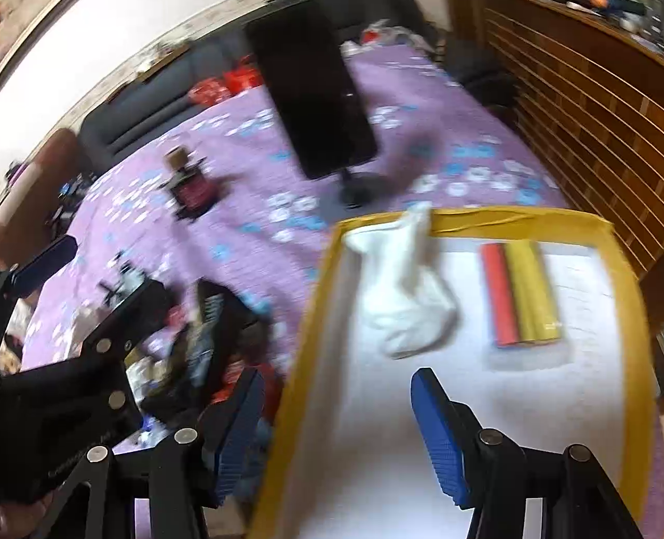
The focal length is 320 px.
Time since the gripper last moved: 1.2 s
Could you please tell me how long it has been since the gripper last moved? 1.2 seconds
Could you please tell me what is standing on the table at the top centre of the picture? It is a black, flat rectangular panel on a stand with a round base.
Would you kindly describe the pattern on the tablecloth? The tablecloth is purple with a pattern of white and blue shapes.
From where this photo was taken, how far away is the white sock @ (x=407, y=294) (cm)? About 20.9 cm from the camera.
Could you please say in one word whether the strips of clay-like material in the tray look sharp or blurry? Blurry
